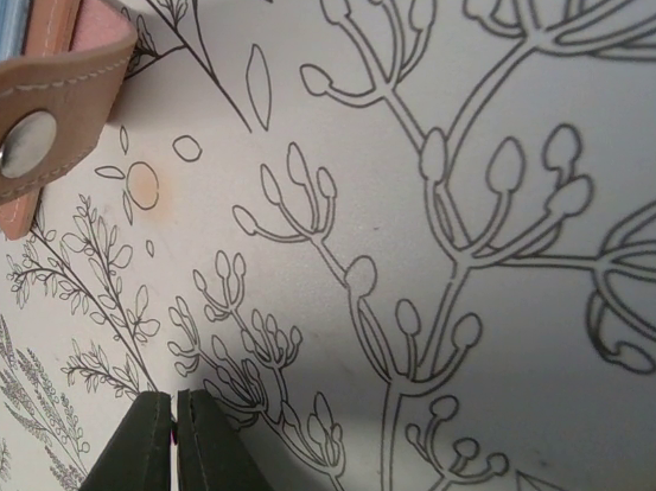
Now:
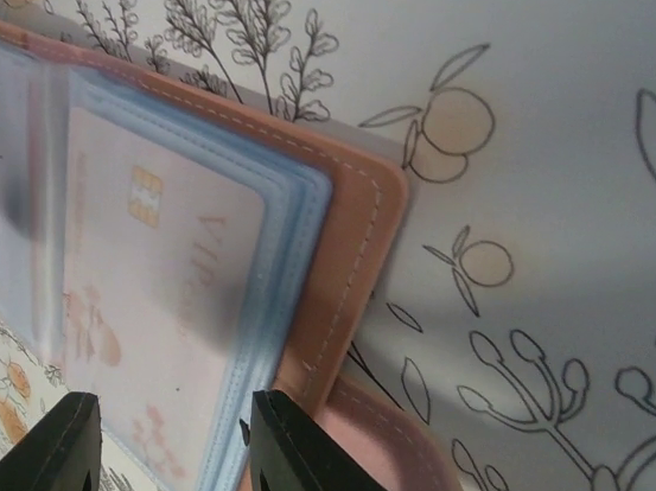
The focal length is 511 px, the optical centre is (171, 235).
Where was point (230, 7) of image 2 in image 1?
out of view
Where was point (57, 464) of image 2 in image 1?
on the gripper
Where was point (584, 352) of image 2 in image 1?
out of view
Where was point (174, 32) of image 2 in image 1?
out of view
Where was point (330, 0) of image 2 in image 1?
out of view
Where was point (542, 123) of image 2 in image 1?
out of view
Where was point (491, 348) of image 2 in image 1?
out of view
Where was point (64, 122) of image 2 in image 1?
out of view
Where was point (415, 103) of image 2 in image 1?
out of view
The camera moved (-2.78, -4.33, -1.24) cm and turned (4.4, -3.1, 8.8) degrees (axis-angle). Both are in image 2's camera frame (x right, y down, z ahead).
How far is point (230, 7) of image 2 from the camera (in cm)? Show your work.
Same point in image 1: out of view, so can't triangulate
Estimated depth: about 9.1 cm
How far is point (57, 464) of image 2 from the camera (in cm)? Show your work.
Same point in image 1: it moves with the camera, so can't triangulate
Estimated depth: about 6.7 cm
